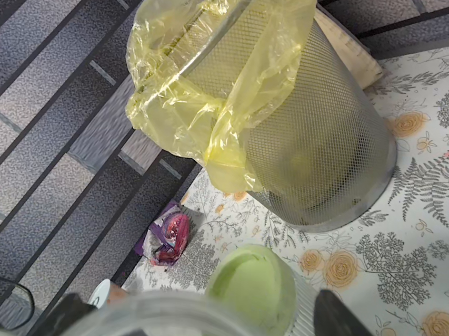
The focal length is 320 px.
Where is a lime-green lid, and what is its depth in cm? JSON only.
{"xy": [252, 280], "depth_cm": 25.9}
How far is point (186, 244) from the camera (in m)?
0.632
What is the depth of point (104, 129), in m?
0.742
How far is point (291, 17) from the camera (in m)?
0.284
